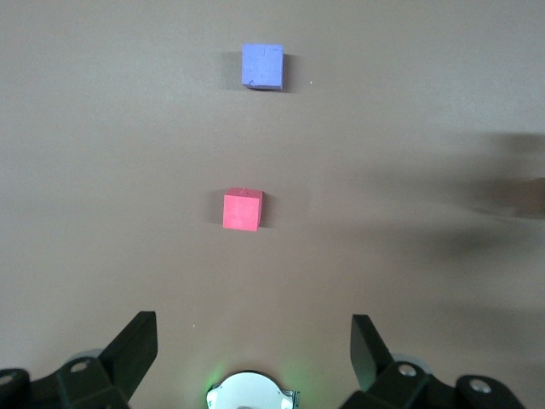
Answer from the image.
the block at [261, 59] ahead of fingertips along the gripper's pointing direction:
36 cm.
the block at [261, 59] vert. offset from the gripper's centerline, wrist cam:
Up 26 cm.
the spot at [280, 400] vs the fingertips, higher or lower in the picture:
Lower.
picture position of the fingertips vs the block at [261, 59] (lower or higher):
Lower.
